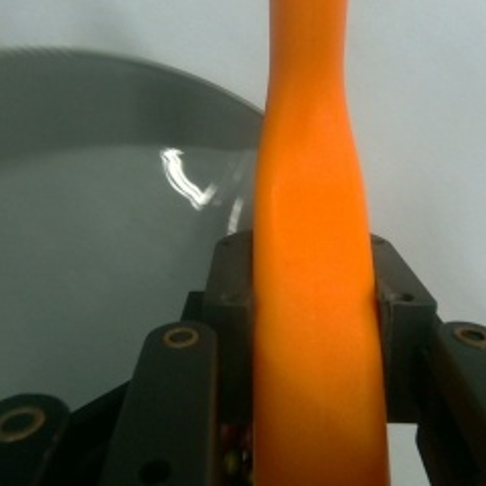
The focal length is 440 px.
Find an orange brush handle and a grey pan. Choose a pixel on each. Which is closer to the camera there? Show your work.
Orange brush handle: at (318, 410), depth ≈ 7.3 cm
Grey pan: at (41, 169), depth ≈ 16.6 cm
Depths: 7.3 < 16.6
Closer: orange brush handle
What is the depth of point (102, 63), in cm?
15.2
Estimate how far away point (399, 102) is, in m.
0.181
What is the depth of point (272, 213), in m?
0.090
